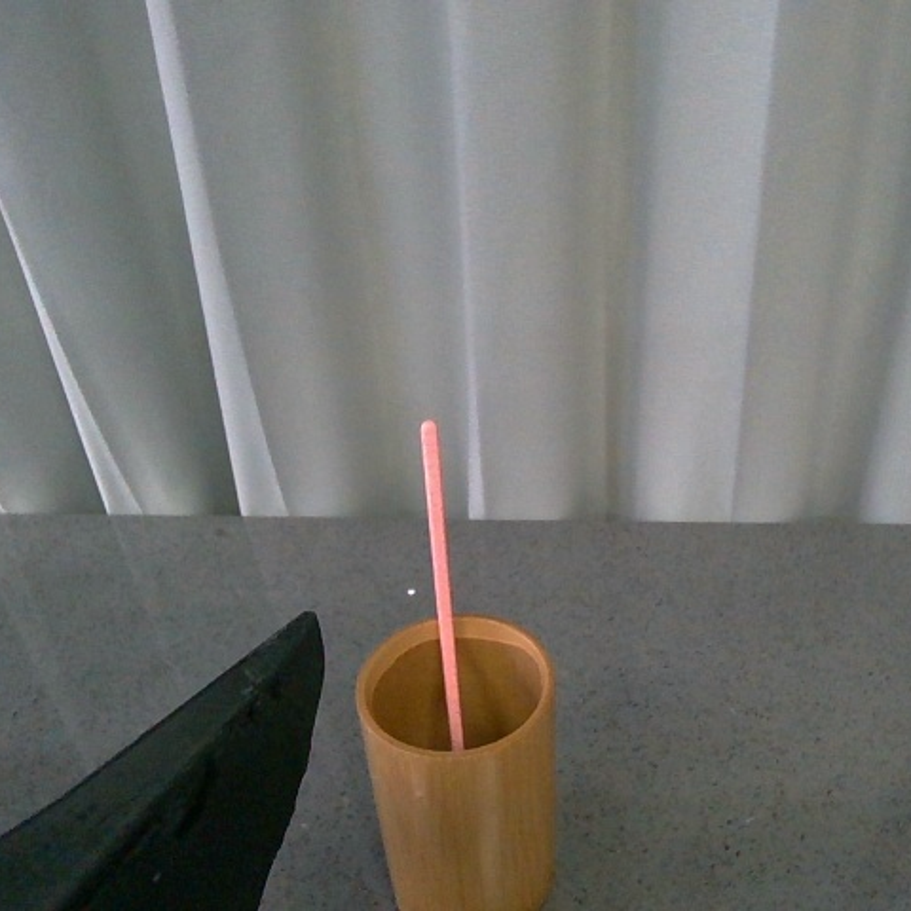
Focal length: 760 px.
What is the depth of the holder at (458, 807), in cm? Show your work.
Real span ≈ 7.5 cm
Edges: (369, 764), (553, 762)
Apparent span = √((553 - 369)² + (764 - 762)²) = 184 px
Distance from the camera = focal length · real span / apparent span = 760 · 7.5 / 184 = 31.0 cm
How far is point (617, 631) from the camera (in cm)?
52.7
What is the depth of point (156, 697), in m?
0.482
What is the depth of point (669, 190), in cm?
51.5
